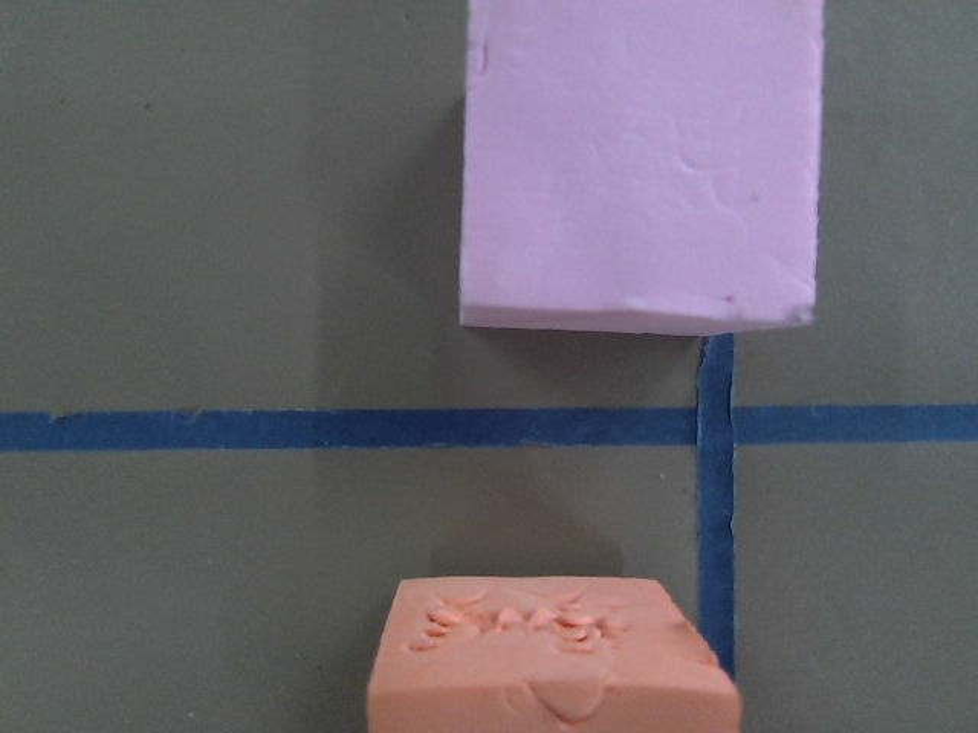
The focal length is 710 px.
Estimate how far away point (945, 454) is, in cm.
18.5
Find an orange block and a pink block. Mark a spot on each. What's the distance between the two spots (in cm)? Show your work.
Orange block: pixel (547, 660), depth: about 12.1 cm
Pink block: pixel (641, 159), depth: about 12.1 cm
Offset across the image: about 8.7 cm
Depth offset = 12.1 - 12.1 = 0.0 cm
Total distance = sqrt(offset across the image^2 + depth offset^2) = sqrt(8.7^2 + 0.0^2) = 8.7 cm
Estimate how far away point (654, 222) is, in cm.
12.1
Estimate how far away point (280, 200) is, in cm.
17.6
